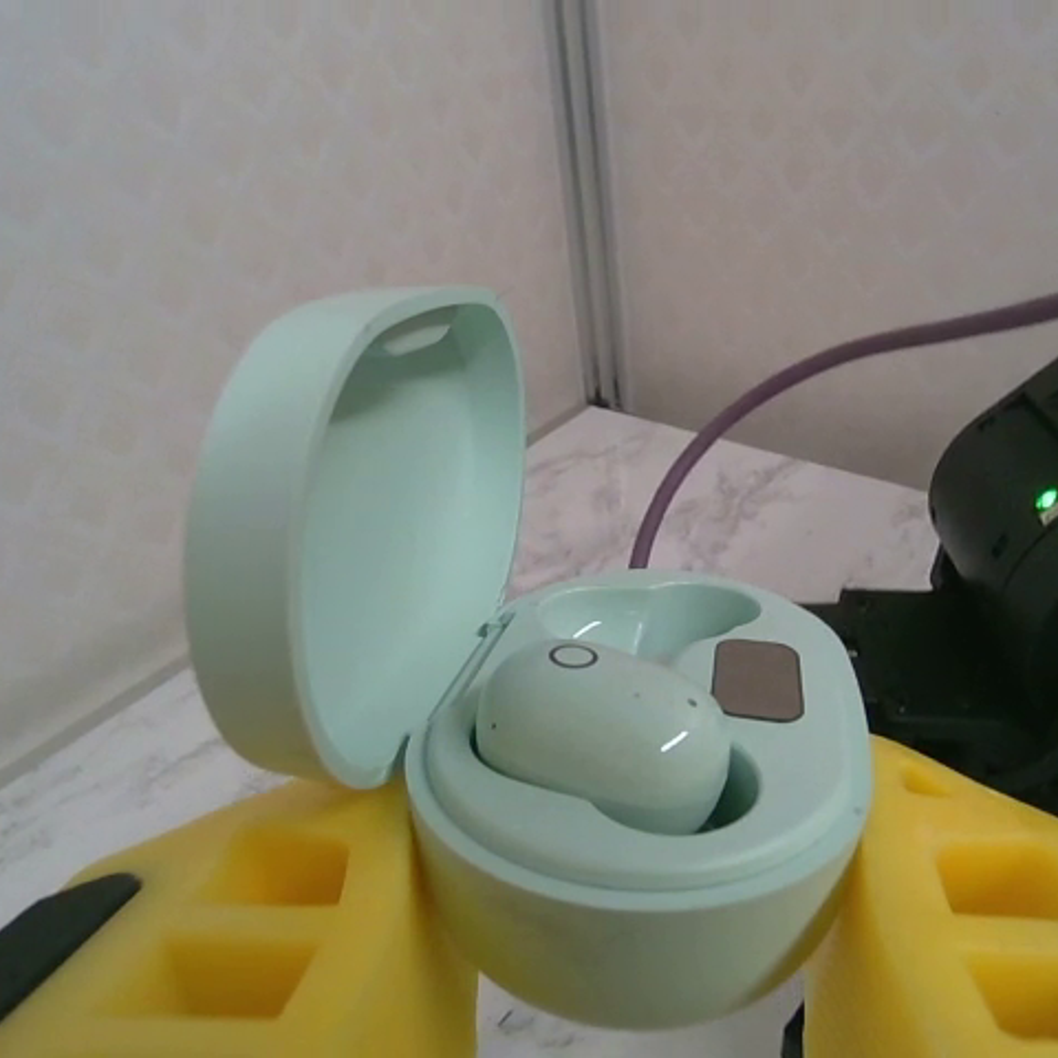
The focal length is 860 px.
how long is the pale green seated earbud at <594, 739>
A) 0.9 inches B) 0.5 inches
A
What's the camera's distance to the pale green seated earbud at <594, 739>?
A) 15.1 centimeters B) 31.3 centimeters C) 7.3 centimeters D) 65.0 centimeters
C
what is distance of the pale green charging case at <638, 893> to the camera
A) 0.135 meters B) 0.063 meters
B
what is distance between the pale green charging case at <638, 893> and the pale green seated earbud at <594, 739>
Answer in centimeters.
1.4 centimeters
